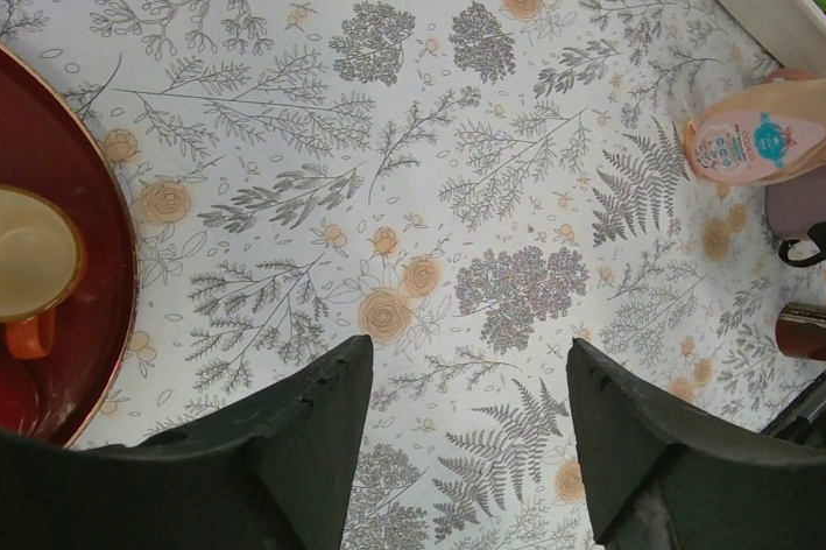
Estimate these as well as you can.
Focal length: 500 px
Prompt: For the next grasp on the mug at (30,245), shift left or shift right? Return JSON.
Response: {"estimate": "left"}

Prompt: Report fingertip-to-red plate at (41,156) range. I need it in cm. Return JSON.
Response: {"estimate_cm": 29.0}

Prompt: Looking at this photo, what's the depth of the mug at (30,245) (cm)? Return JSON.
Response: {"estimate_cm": 23.7}

